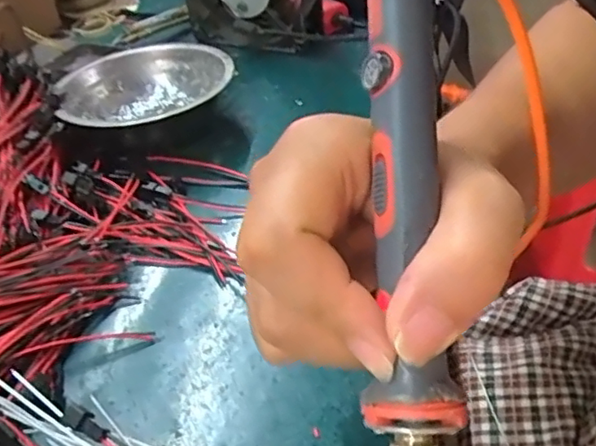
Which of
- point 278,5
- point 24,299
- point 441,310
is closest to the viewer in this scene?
point 441,310

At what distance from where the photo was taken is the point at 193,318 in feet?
1.01

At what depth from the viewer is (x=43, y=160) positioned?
0.38m

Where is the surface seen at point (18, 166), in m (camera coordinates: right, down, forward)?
(-0.166, -0.034, 0.365)

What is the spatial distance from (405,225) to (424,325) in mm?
29

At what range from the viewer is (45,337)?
286mm

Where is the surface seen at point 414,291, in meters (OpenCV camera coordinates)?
(0.028, 0.017, 0.150)

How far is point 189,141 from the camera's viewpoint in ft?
1.39

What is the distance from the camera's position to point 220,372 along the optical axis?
0.28m

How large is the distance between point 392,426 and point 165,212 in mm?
243

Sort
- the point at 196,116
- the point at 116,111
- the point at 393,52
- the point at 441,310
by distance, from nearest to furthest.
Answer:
1. the point at 441,310
2. the point at 393,52
3. the point at 196,116
4. the point at 116,111

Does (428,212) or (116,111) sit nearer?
(428,212)

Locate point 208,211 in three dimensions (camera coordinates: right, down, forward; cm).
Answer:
(-5.5, -0.7, 37.6)

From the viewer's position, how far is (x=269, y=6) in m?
0.53

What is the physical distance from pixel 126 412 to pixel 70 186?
157 mm

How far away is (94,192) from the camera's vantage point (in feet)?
1.21

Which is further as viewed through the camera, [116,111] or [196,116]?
[116,111]

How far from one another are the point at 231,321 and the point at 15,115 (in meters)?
0.20

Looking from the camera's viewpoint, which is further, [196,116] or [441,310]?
[196,116]

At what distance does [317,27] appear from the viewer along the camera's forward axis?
55.0 centimetres

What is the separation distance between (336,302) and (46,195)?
10.39 inches

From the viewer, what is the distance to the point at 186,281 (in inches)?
12.91

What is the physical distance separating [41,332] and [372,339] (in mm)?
192
